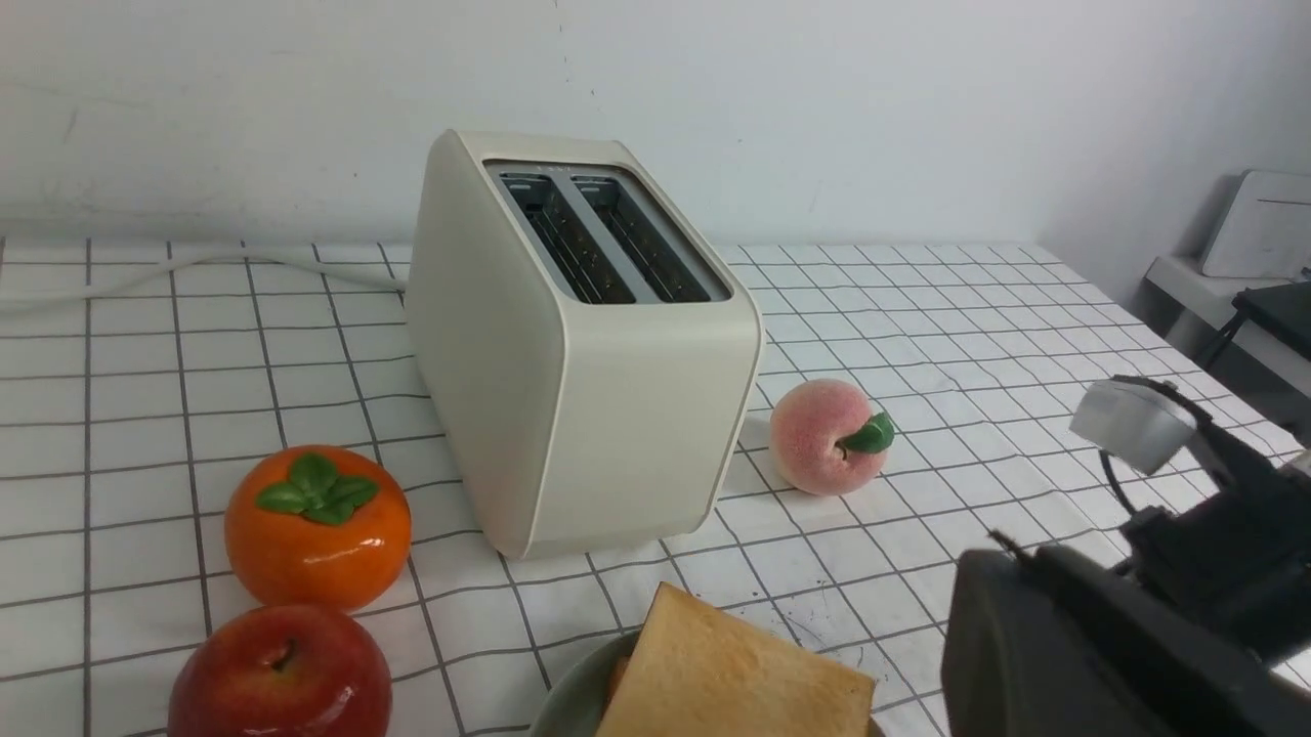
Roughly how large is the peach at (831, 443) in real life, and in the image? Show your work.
Actual span ~ 7.6 cm
Endpoints: (784, 396), (870, 481)
Span in pixels = sqrt((870 - 784)**2 + (481 - 396)**2) = 121 px
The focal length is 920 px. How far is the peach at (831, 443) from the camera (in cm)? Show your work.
Distance = focal length * actual span / span in pixels = 920 * 7.6 / 121 = 57.8 cm
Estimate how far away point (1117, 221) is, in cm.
114.0
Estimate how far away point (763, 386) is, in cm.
70.5
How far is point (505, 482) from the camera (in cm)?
45.0
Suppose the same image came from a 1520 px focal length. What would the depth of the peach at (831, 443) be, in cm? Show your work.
Distance = focal length * actual span / span in pixels = 1520 * 7.6 / 121 = 95.5 cm
